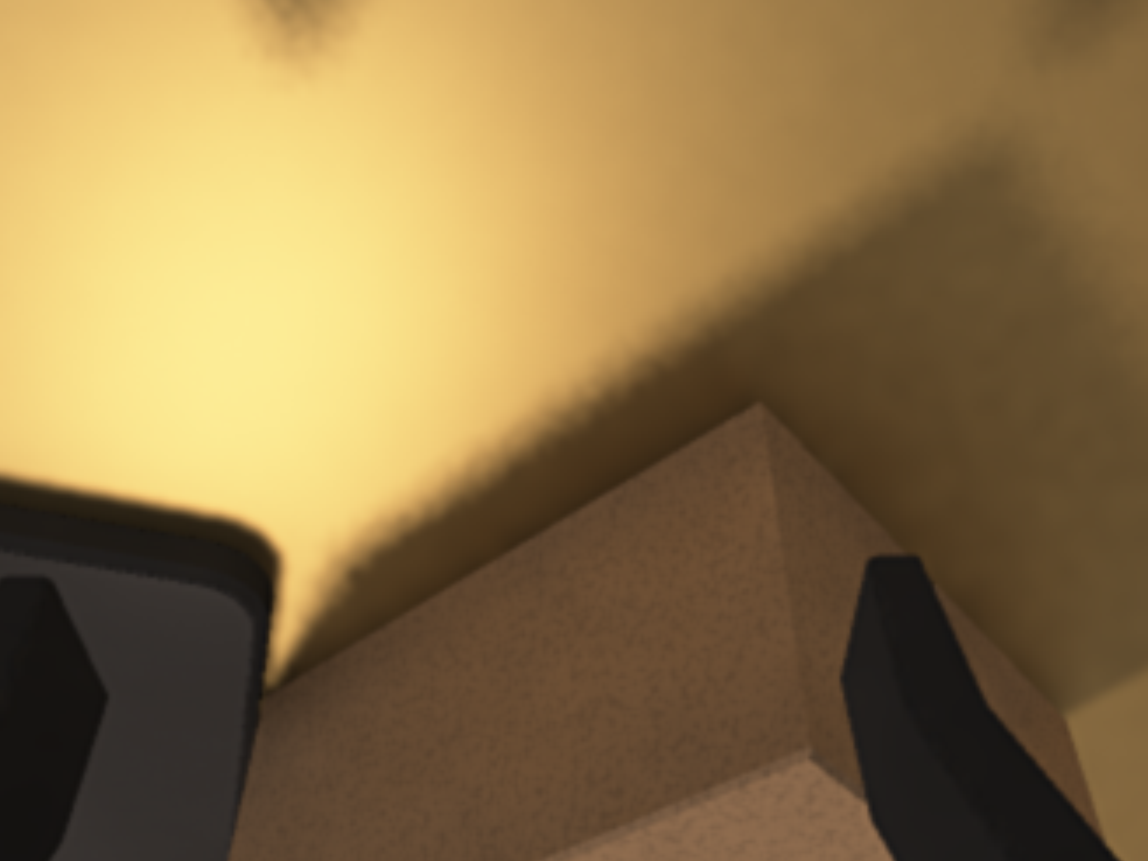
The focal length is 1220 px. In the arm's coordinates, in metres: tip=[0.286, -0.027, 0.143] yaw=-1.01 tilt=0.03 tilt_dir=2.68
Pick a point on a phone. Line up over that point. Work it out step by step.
Phone: pixel (152, 645)
Going straight down, the gripper lands at: (498, 290)
Offset right in the picture ≈ -0.055 m
Offset up in the picture ≈ -0.058 m
Picture right, in the arm's axes = (cos(yaw), sin(yaw)) = (cos(-1.01), sin(-1.01)) = (0.532, -0.847)
Picture up, in the arm's axes = (-sin(yaw), cos(yaw)) = (0.847, 0.532)
Move = offset right * picture right + offset up * picture up = -0.055 * (0.532, -0.847) + (-0.058) * (0.847, 0.532) = (-0.078, 0.016) m
New position = tip + move = (0.286, -0.027) + (-0.078, 0.016) = (0.208, -0.011) m
Distance to move = sqrt((-0.078)^2 + 0.016^2) = 0.080 m
Lined up before moving (within 0.02 m)? 0.080 >= 0.02, so no
